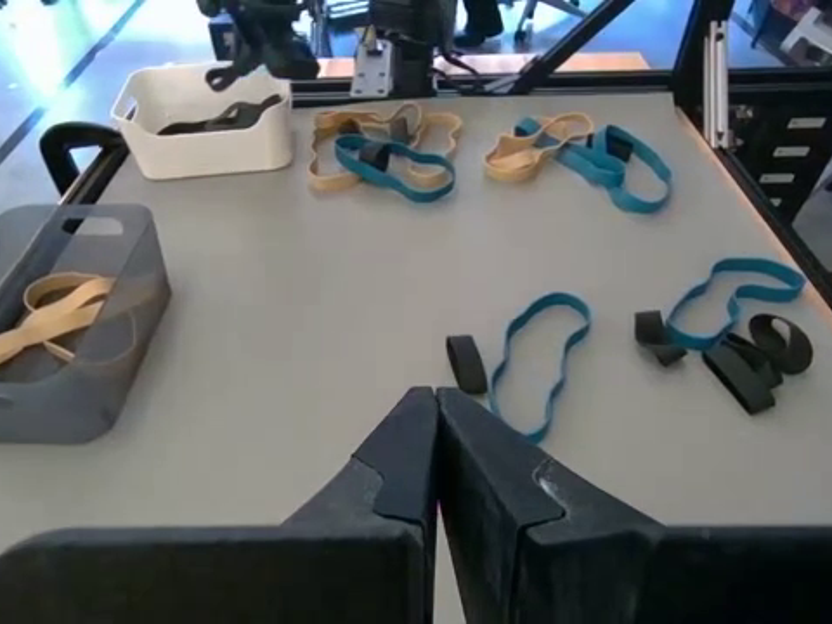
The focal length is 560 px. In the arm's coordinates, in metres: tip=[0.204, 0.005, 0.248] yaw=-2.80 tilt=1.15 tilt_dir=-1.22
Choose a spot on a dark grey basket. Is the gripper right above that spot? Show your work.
Dark grey basket: pixel (47, 401)
Going straight down, the gripper lands: below the picture
Error right in the picture: about -0.234 m
Error up in the picture: about 0.159 m
Picture right, in the arm's axes = (cos(yaw), sin(yaw)) = (cos(-2.80), sin(-2.80)) = (-0.942, -0.335)
Picture up, in the arm's axes = (-sin(yaw), cos(yaw)) = (0.335, -0.942)
Move = error right * picture right + error up * picture up = -0.234 * (-0.942, -0.335) + 0.159 * (0.335, -0.942) = (0.274, -0.071) m
New position = tip + move = (0.204, 0.005) + (0.274, -0.071) = (0.478, -0.066) m
Distance to move = sqrt(0.274^2 + (-0.071)^2) = 0.283 m
Lined up (within 0.02 m)? 0.283 >= 0.02, so no
